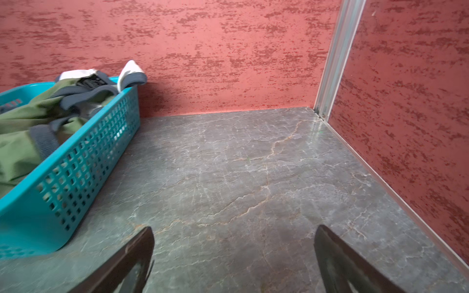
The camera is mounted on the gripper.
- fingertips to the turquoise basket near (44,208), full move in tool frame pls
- Move the gripper 7.5 in to the left, 1.7 in down and 2.5 in forward.
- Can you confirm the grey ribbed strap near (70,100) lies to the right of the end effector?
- no
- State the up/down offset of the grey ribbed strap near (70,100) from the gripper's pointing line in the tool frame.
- Moving 0.9 in up aligns it.
